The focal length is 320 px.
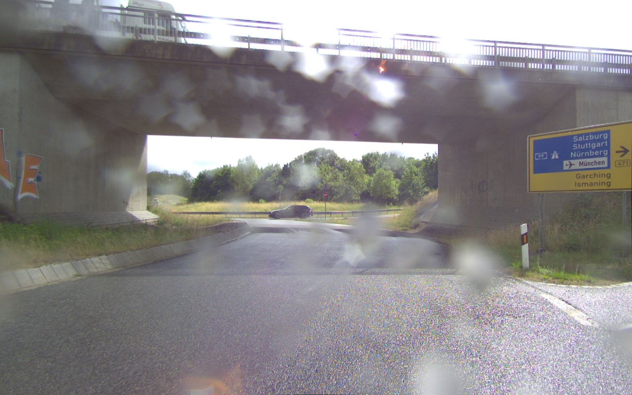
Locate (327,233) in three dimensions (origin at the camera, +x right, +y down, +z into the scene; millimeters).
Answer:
(380, 1412, 14257)

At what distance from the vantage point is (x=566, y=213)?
38.6 ft

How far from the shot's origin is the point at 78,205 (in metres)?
14.0

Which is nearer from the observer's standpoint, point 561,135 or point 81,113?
point 561,135

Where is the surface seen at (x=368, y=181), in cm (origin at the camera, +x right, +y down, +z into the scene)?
(1004, -357, 6565)

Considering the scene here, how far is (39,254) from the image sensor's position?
624 cm

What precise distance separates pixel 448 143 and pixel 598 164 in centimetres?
1459

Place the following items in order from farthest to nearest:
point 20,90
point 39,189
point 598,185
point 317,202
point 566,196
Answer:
point 317,202
point 566,196
point 39,189
point 20,90
point 598,185

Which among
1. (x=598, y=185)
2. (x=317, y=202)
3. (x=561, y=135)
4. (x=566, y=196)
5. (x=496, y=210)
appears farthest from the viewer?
(x=317, y=202)

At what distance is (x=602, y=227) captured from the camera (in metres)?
10.3

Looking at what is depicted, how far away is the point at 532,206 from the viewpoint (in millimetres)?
14722

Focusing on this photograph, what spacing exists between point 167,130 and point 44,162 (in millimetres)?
8167

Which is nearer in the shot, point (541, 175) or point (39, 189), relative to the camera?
point (541, 175)

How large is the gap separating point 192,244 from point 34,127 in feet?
24.3

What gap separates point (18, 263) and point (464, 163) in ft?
71.5

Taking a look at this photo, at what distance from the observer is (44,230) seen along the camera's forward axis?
348 inches

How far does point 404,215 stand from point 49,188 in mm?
20992

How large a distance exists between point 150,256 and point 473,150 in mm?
19318

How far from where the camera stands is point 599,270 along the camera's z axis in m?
7.03

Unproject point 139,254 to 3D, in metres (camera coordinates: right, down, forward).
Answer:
(-4.11, 1.20, 7.44)

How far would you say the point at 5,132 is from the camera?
34.0 feet

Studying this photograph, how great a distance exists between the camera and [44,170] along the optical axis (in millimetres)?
11815

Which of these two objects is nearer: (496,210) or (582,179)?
(582,179)
